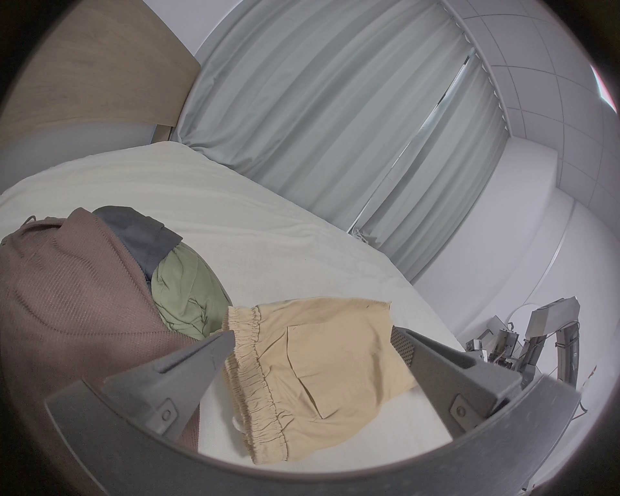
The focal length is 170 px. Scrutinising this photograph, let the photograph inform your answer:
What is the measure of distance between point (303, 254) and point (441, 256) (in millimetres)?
2075

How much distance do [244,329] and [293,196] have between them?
1088 mm

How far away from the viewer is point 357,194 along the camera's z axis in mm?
1228

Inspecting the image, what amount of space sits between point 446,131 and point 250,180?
1.635 m

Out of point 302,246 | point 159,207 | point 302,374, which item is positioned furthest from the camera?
point 302,246

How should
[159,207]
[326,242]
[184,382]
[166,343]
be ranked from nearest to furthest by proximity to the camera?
[184,382] < [166,343] < [159,207] < [326,242]

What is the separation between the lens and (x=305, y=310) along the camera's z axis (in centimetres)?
21.6

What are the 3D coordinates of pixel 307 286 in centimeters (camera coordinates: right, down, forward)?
(-0.5, 9.1, 39.4)

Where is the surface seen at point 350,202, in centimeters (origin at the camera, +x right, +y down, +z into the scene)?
(31.3, -35.8, 125.8)

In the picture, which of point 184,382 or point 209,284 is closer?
point 184,382

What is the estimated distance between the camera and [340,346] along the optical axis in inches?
9.72

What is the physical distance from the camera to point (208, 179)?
56.9 cm

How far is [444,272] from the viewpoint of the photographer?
1.681m

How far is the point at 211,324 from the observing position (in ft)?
0.556

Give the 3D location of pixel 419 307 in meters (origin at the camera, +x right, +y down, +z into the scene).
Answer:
(0.625, 0.338, 0.823)

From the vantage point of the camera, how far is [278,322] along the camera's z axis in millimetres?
177

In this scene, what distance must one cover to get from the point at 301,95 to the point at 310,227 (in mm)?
798

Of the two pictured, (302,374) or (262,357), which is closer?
(262,357)

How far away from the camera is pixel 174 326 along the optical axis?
143 mm

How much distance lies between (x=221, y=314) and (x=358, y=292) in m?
0.439

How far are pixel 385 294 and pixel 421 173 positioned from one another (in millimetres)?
1159

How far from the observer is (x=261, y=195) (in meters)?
0.811

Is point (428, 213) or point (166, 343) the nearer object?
point (166, 343)
